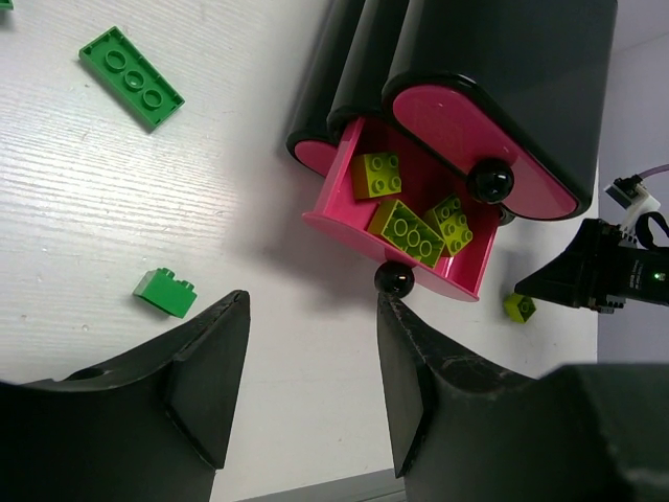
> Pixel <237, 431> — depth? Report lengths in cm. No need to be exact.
33 centimeters
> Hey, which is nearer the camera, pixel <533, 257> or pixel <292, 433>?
pixel <292, 433>
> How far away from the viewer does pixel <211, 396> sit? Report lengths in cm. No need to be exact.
10 centimeters
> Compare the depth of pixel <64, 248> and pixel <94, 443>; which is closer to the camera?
pixel <94, 443>
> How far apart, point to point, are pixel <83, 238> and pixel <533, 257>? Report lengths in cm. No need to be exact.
56 centimeters
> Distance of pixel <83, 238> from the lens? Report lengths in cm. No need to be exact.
27 centimeters
